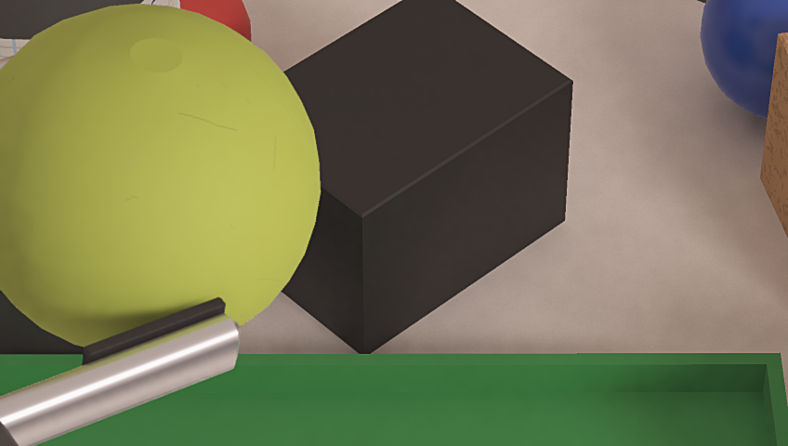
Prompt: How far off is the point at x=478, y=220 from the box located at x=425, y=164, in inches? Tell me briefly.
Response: Around 1.8 inches, point to point.

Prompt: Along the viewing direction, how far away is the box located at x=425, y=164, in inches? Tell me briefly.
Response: The depth is 37.0 inches.

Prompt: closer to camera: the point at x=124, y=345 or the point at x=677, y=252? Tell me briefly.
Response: The point at x=124, y=345, by the look of it.

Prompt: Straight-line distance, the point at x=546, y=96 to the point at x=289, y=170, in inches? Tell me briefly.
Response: About 18.3 inches, straight-line.

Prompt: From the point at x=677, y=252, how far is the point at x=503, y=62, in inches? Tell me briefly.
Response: It comes to 3.9 inches.

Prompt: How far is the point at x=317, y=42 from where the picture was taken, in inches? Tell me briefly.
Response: The camera is 42.9 inches from the point at x=317, y=42.

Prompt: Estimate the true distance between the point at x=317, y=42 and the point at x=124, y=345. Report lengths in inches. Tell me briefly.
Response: 23.8 inches or so.

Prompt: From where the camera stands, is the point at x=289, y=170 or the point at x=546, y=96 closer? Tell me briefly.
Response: I'd say the point at x=289, y=170.

